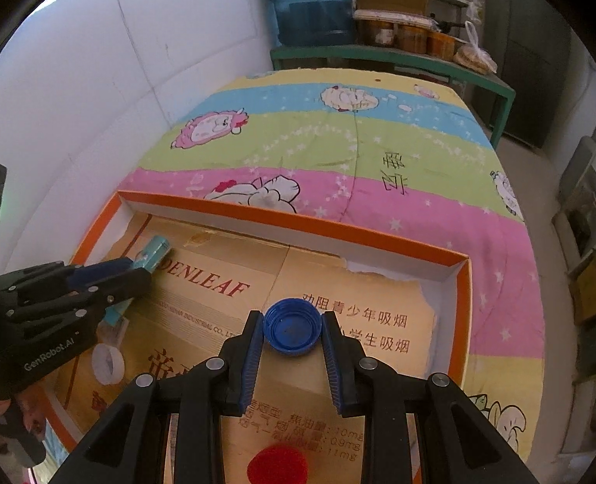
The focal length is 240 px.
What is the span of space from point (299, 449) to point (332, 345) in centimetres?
6.9

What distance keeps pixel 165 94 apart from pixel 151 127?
6.9 cm

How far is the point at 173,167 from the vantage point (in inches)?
9.97

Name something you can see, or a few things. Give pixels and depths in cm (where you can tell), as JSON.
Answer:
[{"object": "blue bottle cap", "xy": [293, 330], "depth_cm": 11.8}, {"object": "tray", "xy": [463, 285], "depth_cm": 10.7}, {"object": "red cap", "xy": [277, 471]}, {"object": "striped cartoon quilt", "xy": [376, 153], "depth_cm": 22.0}]

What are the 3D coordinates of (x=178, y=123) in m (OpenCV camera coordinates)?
(-0.206, -0.210, 0.344)

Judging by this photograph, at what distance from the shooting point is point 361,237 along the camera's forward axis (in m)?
0.134

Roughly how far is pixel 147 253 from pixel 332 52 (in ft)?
2.460

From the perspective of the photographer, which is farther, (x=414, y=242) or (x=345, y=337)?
(x=414, y=242)

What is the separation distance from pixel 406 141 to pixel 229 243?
213mm

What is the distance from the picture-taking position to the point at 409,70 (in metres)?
1.002

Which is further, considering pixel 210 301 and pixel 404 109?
pixel 404 109

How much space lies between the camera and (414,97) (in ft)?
1.002

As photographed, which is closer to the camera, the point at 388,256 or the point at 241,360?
the point at 241,360

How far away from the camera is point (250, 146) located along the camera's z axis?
250mm

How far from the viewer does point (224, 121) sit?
30.5 cm

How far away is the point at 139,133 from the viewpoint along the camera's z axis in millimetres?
291

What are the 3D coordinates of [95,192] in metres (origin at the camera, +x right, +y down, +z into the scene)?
(-0.280, -0.074, 0.239)

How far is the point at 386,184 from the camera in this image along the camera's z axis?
19.4 centimetres
